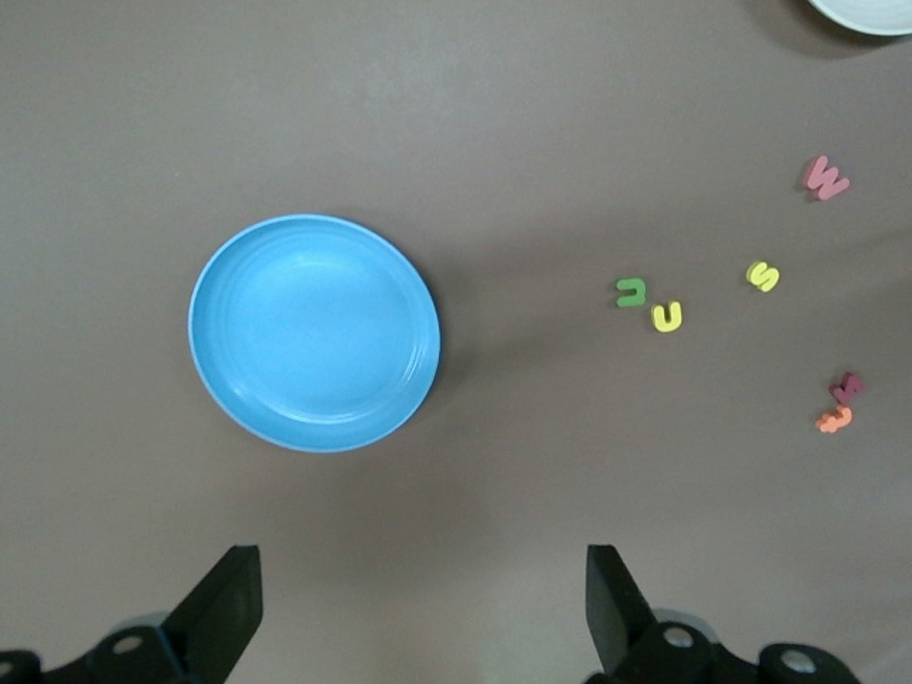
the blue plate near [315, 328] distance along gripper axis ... 29.6 cm
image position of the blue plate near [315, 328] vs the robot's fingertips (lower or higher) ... higher
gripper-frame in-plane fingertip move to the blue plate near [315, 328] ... 10.9 cm left / 5.3 cm up
